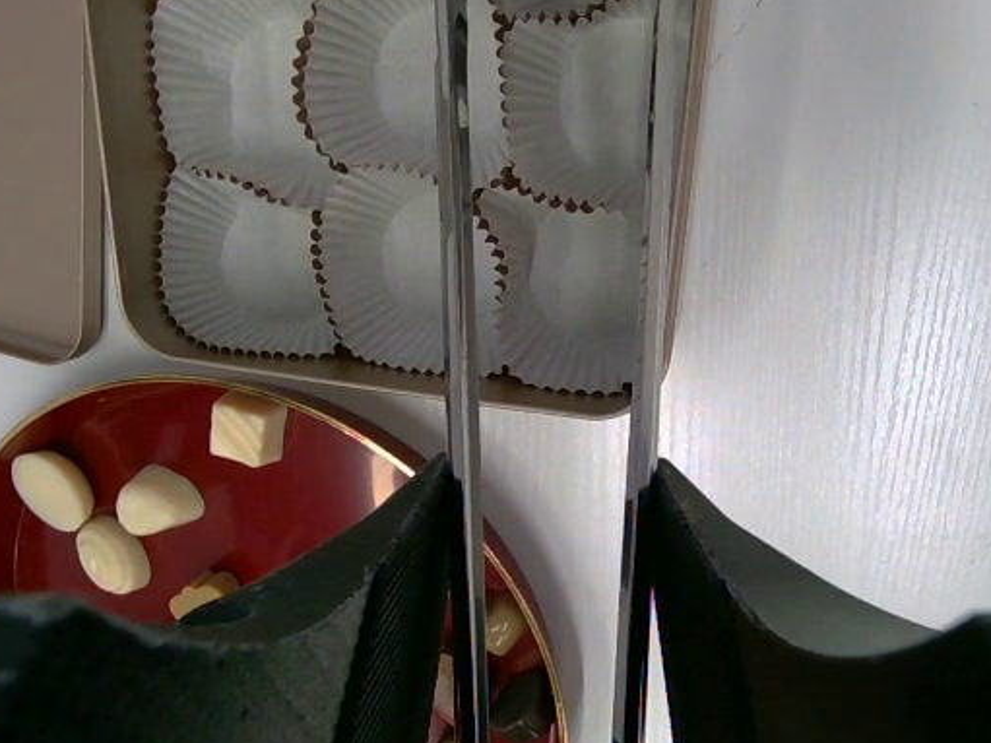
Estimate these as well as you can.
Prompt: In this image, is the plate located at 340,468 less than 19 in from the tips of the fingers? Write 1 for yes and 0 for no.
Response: 1

